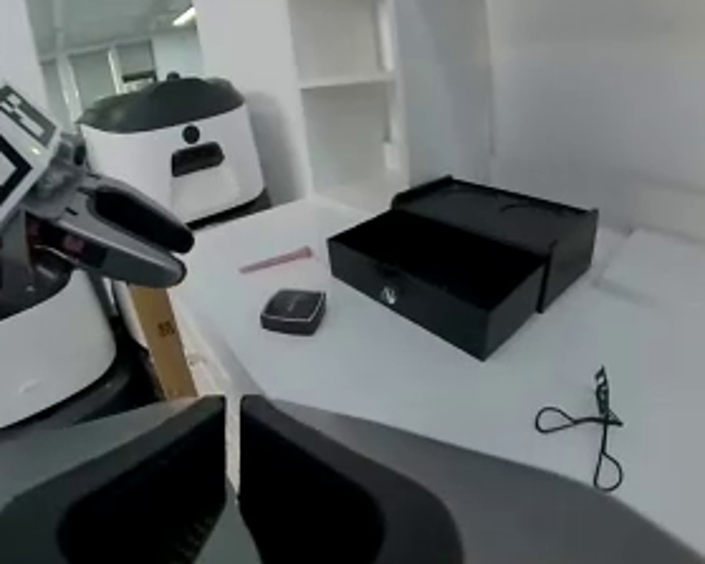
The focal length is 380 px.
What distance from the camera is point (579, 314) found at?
42.8 cm

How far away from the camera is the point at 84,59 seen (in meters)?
2.894

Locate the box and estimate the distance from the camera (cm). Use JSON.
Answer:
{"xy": [461, 261], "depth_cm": 50.7}

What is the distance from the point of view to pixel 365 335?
42.5 cm

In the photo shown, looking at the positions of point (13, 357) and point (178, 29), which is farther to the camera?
point (178, 29)

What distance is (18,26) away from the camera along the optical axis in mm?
948

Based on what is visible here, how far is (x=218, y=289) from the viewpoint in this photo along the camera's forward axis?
0.515m

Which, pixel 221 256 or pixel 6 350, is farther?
pixel 6 350

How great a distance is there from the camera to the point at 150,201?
0.299 metres

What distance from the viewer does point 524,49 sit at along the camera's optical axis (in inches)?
23.21

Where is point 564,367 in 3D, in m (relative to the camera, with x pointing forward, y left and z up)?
(0.365, -0.201, -0.083)

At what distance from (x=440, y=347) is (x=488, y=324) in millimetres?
61

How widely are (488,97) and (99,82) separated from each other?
162.96 inches

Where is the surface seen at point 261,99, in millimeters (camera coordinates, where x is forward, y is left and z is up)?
(1225, 297, 639)

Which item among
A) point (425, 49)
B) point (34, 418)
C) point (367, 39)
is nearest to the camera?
point (425, 49)

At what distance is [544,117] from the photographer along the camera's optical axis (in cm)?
62.1

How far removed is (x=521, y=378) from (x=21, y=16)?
6.378 ft

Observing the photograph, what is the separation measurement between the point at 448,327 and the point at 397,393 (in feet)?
0.285
